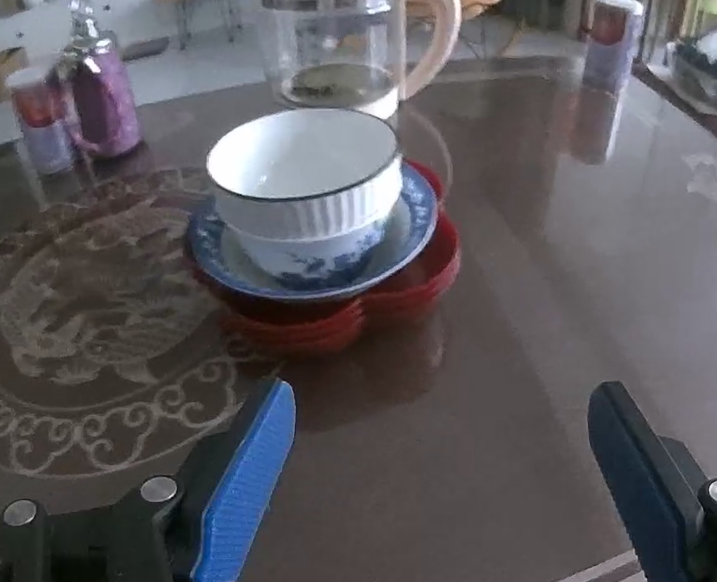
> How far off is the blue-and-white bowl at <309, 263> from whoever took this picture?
11.4 in
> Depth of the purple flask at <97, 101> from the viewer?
18.6 in
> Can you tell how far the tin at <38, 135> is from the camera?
18.9 in
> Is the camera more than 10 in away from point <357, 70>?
Yes
